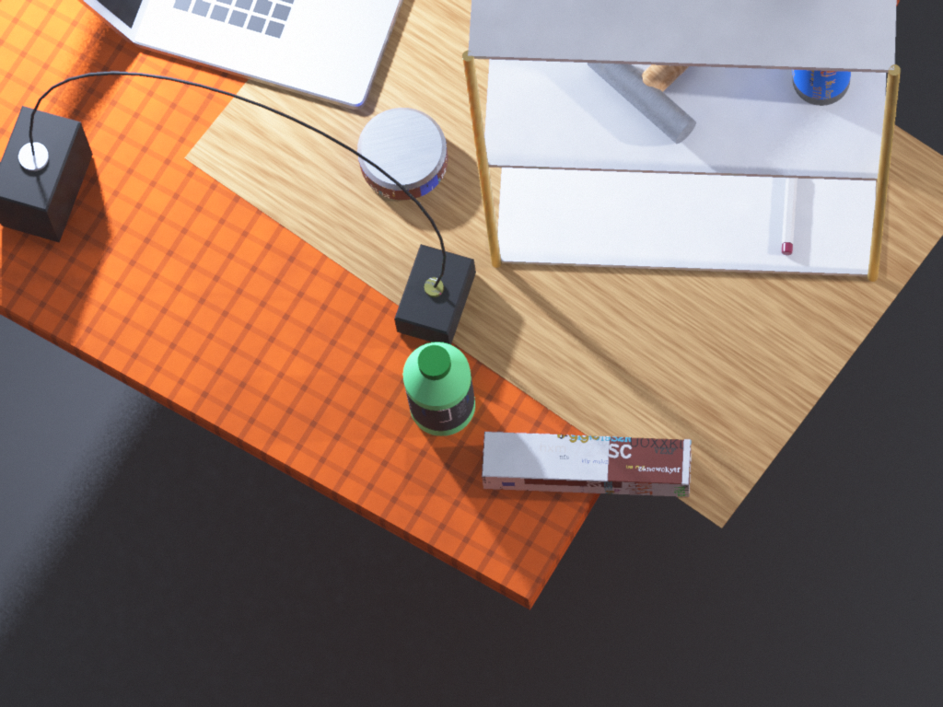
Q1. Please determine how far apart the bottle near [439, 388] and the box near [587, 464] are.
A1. 0.16 metres.

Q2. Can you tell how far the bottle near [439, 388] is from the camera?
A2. 3.81 metres.

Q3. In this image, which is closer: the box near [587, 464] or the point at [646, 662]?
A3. The box near [587, 464].

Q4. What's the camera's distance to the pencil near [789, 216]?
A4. 3.94 metres.

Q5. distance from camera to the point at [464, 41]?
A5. 4.03 metres.

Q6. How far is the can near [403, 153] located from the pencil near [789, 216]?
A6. 0.37 metres.

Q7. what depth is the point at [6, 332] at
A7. 4.74 metres.

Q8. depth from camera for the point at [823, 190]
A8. 3.96 metres.

